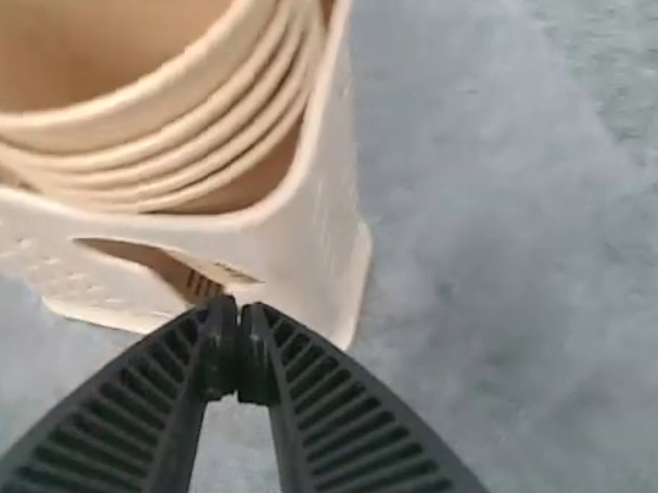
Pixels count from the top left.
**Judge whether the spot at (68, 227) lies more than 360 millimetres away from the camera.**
no

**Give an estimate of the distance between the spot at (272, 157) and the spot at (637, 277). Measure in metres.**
The spot at (272, 157) and the spot at (637, 277) sit about 0.202 metres from each other.

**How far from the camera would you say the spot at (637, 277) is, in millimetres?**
The spot at (637, 277) appears at a camera distance of 274 millimetres.

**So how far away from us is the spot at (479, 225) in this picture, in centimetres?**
Along the camera's viewing axis, the spot at (479, 225) is 28.9 centimetres out.

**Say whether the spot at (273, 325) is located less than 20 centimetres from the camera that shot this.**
yes

